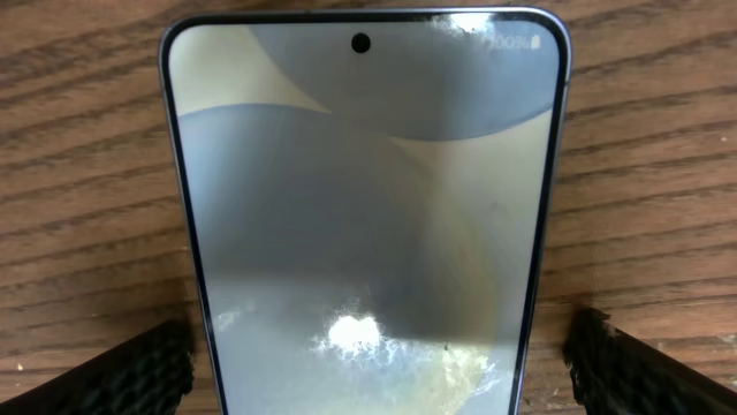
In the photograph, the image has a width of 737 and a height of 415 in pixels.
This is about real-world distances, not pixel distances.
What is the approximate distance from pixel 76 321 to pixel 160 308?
0.023m

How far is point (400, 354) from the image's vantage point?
91mm

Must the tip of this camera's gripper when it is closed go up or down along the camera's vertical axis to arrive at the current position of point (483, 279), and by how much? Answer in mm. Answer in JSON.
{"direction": "up", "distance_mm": 17}

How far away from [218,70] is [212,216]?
30 mm

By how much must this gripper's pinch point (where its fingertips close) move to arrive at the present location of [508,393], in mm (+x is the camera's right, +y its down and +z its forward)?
(37, 14, 1)

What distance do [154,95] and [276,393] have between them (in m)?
0.076

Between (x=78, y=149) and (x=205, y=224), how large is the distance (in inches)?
1.31

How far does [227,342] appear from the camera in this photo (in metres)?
0.091

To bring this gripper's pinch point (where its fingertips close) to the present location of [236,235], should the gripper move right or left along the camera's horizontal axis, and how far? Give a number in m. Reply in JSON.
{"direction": "left", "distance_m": 0.028}

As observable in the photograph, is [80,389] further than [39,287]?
No

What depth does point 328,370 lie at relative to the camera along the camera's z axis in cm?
9.3

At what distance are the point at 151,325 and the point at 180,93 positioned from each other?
0.062m

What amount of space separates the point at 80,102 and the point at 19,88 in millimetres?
12

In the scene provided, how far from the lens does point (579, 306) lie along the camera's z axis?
3.69 inches

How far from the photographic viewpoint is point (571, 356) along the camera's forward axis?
9.4 centimetres

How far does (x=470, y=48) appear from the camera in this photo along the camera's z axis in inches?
2.70

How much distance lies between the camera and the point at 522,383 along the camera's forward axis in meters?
0.098

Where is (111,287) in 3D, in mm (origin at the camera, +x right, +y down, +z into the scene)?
(-65, 20, 93)

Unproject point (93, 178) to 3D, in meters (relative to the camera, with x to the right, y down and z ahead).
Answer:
(-0.063, -0.007, 0.084)

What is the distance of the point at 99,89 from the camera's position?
0.078 metres

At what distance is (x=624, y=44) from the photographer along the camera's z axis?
0.244 feet

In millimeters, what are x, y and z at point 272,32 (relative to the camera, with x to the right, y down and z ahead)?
(-18, -32, 69)

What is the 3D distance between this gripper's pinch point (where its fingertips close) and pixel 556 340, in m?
0.050

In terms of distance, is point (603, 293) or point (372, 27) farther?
point (603, 293)
